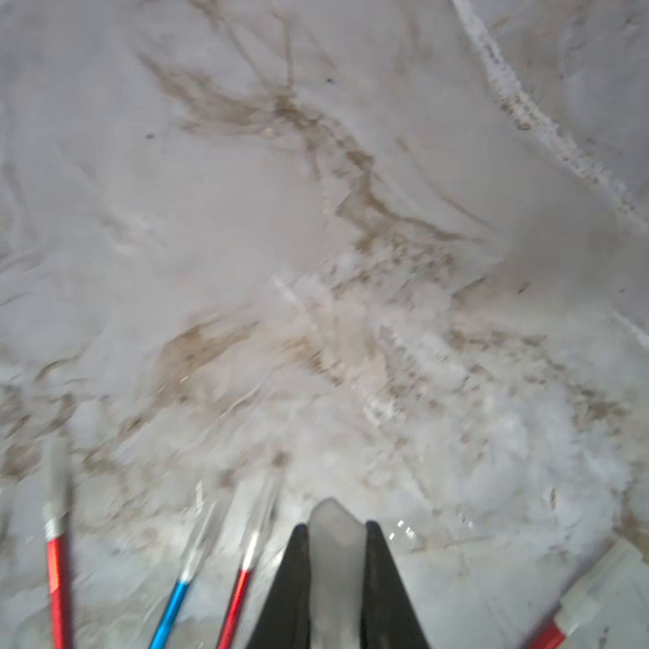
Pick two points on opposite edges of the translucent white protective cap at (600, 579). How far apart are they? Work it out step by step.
Real size ≈ 4.9 cm
Opposite edges: (559, 629), (631, 543)
Size in pixels = √((631 − 559)² + (629 − 543)²) = 112 px
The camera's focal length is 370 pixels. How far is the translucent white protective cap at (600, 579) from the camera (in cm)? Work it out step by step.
Depth = focal length × real size / size in pixels = 370 × 4.9 / 112 = 16.2 cm
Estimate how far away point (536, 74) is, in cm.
17.0
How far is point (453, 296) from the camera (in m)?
0.179
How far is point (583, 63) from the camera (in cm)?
16.7
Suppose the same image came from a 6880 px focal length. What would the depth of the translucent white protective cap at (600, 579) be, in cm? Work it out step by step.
Depth = focal length × real size / size in pixels = 6880 × 4.9 / 112 = 301.0 cm
